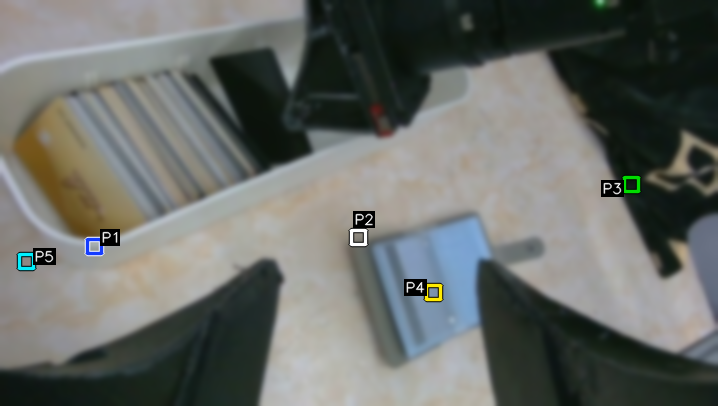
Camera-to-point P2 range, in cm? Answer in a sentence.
I'd say 38.5 cm.
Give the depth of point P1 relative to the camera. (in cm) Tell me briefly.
Approximately 22.9 cm.
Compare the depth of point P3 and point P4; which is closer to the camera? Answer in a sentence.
The closer one is point P4.
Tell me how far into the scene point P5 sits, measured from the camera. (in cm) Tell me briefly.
Depth: 26.9 cm.
